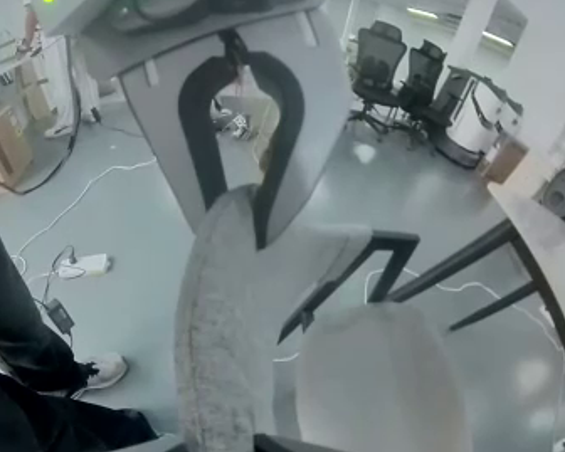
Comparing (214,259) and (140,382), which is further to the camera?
(140,382)

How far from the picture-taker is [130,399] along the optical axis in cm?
57.6

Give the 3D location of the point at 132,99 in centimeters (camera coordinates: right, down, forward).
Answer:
(-6.5, -6.2, 10.5)

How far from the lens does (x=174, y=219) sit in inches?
46.70

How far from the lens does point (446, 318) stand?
1.16 meters

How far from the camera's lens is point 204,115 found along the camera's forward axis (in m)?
0.12

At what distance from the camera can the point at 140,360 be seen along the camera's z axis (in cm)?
67.7

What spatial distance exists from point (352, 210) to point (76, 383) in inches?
67.61

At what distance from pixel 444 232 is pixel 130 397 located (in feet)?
7.06

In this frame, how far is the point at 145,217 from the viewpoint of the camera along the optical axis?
116.0 centimetres

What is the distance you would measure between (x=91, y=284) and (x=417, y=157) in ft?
10.10

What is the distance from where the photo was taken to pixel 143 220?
114.3 cm

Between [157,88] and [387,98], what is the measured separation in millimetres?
3063

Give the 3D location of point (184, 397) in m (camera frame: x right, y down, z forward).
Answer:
(-0.033, 0.058, 0.068)

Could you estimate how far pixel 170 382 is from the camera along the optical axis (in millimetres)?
656

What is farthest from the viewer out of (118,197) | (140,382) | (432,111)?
(432,111)

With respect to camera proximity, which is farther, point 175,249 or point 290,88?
point 175,249

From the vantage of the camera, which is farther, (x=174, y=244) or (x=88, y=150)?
(x=88, y=150)

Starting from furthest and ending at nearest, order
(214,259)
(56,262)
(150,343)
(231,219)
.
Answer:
(56,262) > (150,343) > (231,219) > (214,259)

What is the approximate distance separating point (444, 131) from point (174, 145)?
3627 mm

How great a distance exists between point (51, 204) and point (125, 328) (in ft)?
3.29

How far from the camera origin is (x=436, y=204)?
2086mm

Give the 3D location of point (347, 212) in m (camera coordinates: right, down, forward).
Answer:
(0.415, -0.094, 1.681)
